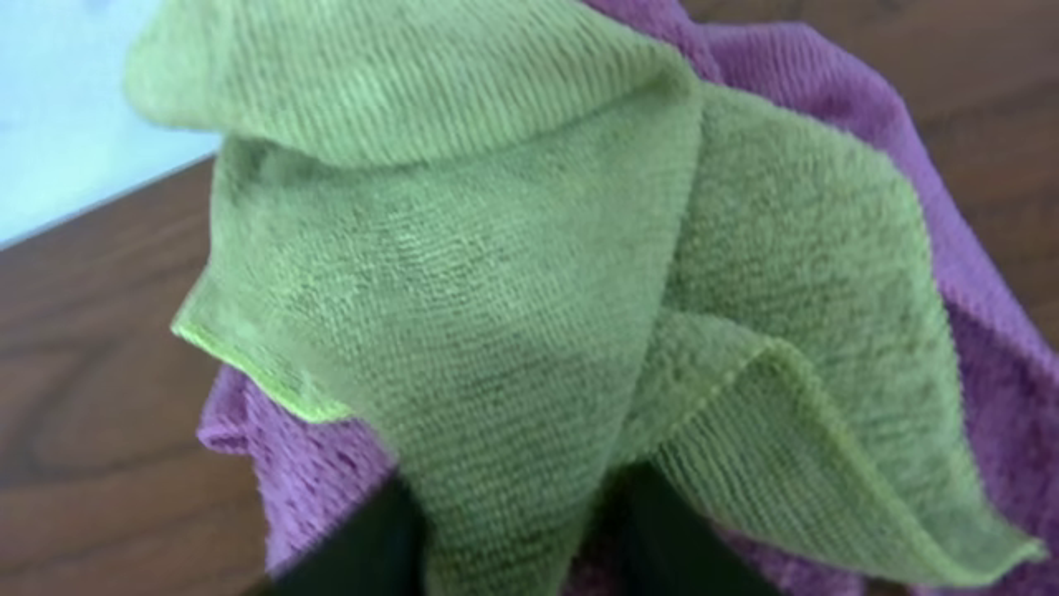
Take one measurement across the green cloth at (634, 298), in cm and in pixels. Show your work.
Actual span ≈ 17.4 cm
Edge pixels: (187, 298), (939, 298)
Span in the image = 939 - 187 = 752 px
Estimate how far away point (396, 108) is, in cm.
9.5
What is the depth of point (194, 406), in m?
0.173
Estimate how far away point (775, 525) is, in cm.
8.3
